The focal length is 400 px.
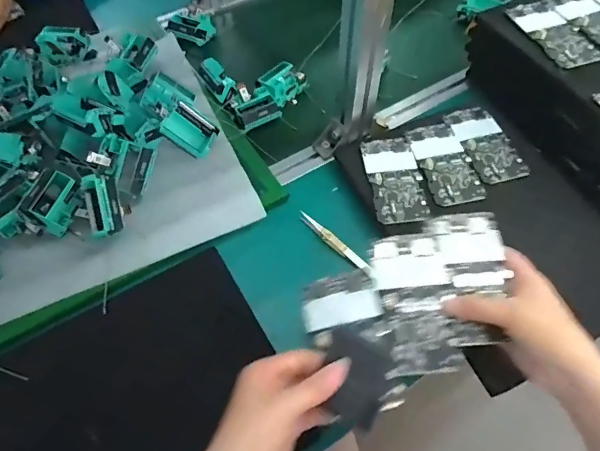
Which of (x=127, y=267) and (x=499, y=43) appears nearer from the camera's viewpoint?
(x=127, y=267)

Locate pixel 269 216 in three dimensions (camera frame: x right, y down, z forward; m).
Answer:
(-0.039, -0.011, 0.518)

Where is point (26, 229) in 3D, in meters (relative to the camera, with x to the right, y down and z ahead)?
(-0.313, 0.004, 0.463)

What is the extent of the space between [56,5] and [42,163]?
417 millimetres

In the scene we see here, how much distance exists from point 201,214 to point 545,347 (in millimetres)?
380

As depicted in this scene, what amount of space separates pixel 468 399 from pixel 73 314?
94.2cm

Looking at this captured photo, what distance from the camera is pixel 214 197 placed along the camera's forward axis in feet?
1.68

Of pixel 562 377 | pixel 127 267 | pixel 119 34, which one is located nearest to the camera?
pixel 562 377

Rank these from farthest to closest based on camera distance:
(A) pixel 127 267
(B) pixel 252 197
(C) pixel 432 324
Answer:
(B) pixel 252 197 > (A) pixel 127 267 > (C) pixel 432 324

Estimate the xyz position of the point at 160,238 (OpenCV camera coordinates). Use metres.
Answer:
(-0.167, 0.015, 0.483)

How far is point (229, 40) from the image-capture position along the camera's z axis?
789mm

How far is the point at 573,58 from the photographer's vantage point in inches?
20.06

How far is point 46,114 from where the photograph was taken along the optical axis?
0.49m

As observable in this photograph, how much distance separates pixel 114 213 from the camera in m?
0.45

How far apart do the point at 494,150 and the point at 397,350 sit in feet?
1.07

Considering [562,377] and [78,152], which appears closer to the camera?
[562,377]

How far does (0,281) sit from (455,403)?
3.329 feet

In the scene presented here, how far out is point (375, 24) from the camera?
433mm

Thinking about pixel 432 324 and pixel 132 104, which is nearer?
pixel 432 324

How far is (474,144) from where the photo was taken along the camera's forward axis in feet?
1.78

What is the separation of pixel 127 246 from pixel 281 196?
19.8 cm

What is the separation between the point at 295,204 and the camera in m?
0.53

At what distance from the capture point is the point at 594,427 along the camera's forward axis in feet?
0.99
